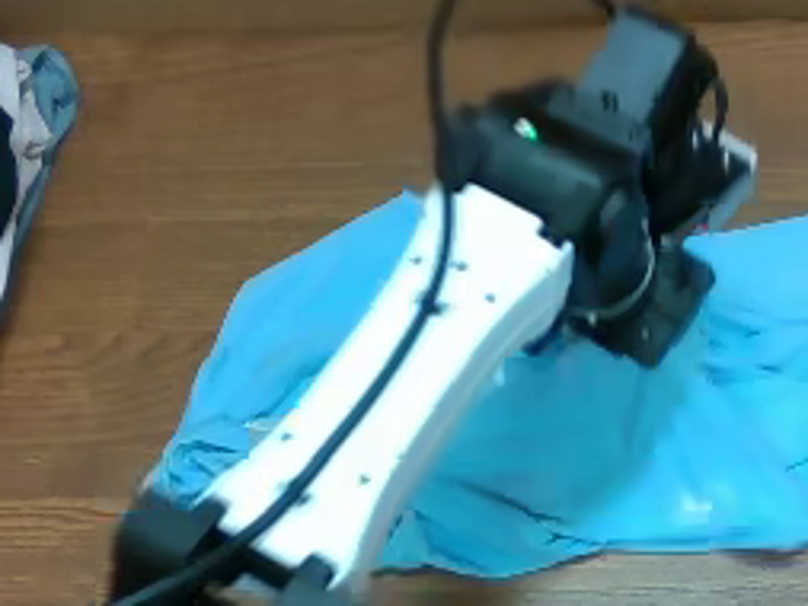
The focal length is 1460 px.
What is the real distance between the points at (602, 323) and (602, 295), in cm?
5.0
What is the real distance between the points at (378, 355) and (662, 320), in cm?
25.0
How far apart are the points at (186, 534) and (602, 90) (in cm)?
28.6
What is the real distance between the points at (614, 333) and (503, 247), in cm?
20.2
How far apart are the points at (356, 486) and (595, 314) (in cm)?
25.8
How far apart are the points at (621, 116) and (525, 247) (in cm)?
11.4
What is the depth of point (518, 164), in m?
0.588
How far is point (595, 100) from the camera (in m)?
0.651
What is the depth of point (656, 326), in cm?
76.0
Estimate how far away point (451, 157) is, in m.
0.589
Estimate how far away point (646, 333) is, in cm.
76.1
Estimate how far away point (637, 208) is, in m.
0.626
